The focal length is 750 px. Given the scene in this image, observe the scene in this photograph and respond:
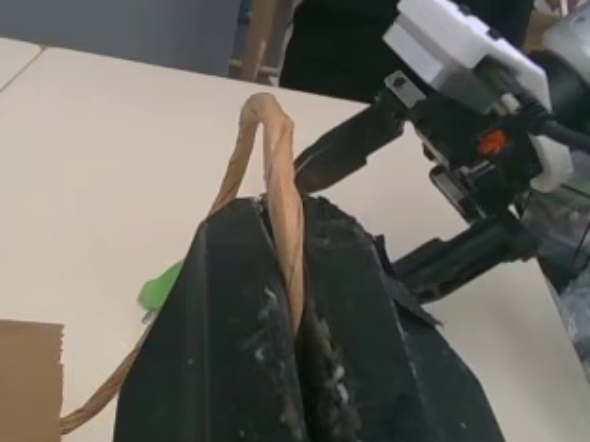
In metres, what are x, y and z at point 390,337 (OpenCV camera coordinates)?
(0.008, 0.010, 0.067)

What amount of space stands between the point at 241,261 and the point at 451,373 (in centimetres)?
2.2

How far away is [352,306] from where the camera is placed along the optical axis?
0.227ft

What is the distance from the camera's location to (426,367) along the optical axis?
70 mm

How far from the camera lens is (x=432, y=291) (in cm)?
31.1

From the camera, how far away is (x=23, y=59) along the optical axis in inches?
23.78

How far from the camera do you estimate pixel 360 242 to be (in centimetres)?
7.8

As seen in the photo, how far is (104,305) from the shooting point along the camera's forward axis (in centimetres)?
36.4

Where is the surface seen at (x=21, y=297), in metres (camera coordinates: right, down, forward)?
(-0.134, 0.038, 0.357)

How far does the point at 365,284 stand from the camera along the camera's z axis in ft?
0.237

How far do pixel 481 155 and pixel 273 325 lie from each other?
25.3 centimetres

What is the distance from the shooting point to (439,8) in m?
0.269

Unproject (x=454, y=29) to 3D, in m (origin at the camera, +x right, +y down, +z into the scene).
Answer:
(0.056, -0.068, 0.265)

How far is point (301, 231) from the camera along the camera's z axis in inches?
2.99
